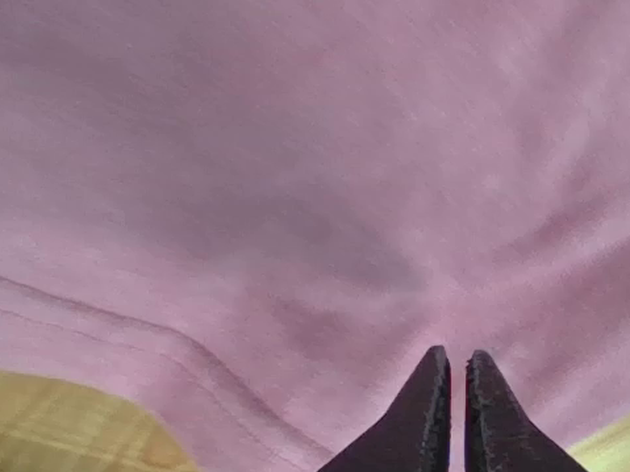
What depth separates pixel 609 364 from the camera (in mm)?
163

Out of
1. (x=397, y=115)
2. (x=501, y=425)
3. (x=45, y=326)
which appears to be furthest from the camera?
(x=45, y=326)

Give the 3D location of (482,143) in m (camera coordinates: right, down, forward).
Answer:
(0.027, -0.015, 0.134)

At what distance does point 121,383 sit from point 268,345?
29 mm

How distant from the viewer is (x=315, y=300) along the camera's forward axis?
160 millimetres

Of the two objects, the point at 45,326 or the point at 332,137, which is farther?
the point at 45,326

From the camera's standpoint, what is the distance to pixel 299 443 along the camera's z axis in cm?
16.9

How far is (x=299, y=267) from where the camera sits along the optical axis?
155 mm

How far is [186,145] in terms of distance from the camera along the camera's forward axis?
133 millimetres

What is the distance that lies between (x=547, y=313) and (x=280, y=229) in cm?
5.5

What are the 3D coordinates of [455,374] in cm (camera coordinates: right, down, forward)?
(2.9, 2.8, 17.1)

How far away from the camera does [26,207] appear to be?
13.8cm

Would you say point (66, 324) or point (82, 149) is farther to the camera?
point (66, 324)

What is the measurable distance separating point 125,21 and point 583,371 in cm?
10.6

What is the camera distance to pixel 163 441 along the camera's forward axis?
20.7cm

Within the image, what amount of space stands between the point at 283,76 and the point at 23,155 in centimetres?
3.9

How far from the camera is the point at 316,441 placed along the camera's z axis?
0.554 ft

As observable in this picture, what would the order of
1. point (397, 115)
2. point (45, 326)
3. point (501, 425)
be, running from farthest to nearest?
point (45, 326) → point (397, 115) → point (501, 425)

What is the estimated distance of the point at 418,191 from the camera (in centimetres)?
14.2

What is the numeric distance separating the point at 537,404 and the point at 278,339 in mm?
55

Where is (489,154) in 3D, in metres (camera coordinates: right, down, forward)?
(0.028, -0.013, 0.136)

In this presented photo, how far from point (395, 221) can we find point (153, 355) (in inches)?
2.12

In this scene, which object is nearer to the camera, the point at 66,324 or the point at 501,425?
the point at 501,425
